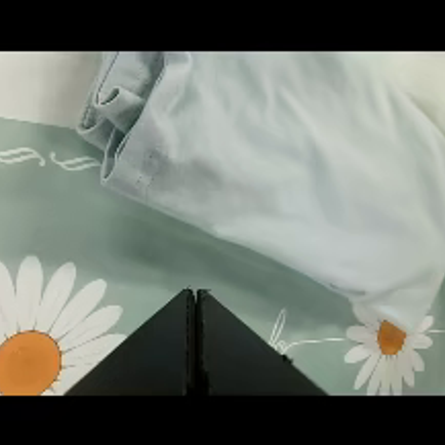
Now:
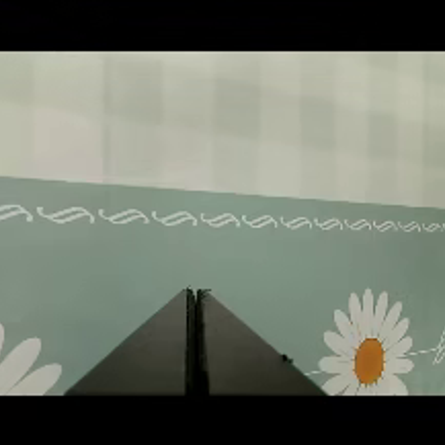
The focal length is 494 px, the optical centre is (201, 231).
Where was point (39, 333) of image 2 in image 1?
[104, 276]
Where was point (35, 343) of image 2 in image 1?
[100, 285]
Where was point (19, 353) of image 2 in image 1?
[86, 293]
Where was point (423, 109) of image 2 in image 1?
out of view
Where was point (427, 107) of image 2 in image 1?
out of view
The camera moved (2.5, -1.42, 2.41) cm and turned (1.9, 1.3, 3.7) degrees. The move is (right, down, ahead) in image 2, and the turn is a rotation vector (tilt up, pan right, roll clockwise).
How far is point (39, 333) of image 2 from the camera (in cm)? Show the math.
In image 1: (104, 276)
Lens distortion: small
Without the rotation = (104, 276) rotated by (-1.9, -1.3, -3.7) degrees = (96, 299)
Disparity in x = 96 - 39 = 57 px
Pixels from centre = 96 - 201 = -105 px
Depth = (focal length × move right - pixels from centre × move ahead) / disparity = (494 × 2.5 - (-105) × 2.41) / 57 = (1235 - (-253.05)) / 57 = 1488.05 / 57 = 26.1 cm
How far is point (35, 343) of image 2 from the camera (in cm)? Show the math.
In image 1: (100, 285)
Lens distortion: small
Without the rotation = (100, 285) rotated by (-1.9, -1.3, -3.7) degrees = (92, 309)
Disparity in x = 92 - 35 = 57 px
Pixels from centre = 92 - 201 = -109 px
Depth = (focal length × move right - pixels from centre × move ahead) / disparity = (494 × 2.5 - (-109) × 2.41) / 57 = (1235 - (-262.69)) / 57 = 1497.69 / 57 = 26.3 cm
